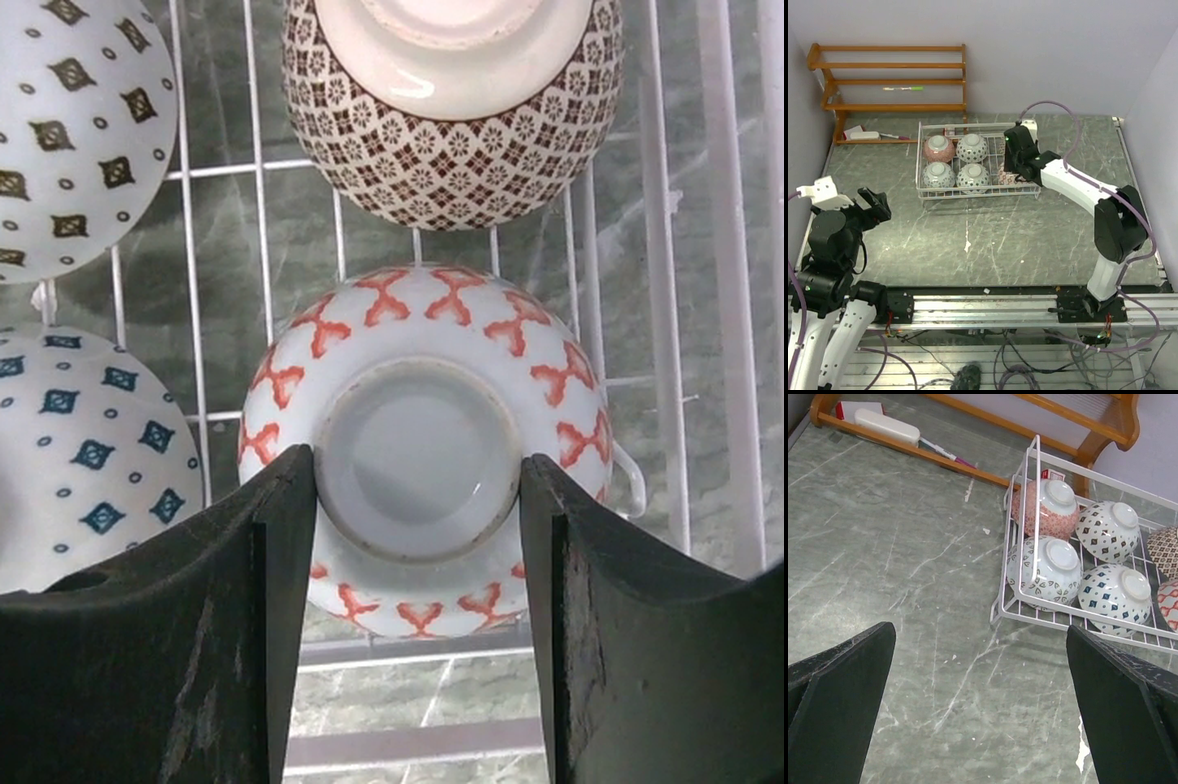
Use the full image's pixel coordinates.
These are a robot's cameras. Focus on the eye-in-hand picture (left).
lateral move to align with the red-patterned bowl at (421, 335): left: 0.4 cm
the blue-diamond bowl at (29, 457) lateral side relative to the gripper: left
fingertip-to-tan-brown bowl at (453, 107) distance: 9.4 cm
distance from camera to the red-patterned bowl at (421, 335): 15.9 cm
